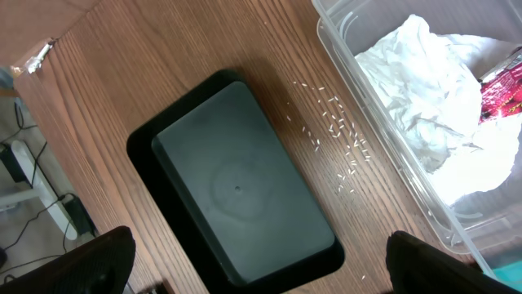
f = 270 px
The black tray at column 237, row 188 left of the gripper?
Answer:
Yes
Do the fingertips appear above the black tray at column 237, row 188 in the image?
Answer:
No
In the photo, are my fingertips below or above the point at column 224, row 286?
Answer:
Above
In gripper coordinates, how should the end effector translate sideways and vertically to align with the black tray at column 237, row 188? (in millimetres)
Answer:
Left: 33 millimetres and down: 137 millimetres
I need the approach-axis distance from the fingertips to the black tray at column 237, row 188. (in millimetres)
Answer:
230 millimetres
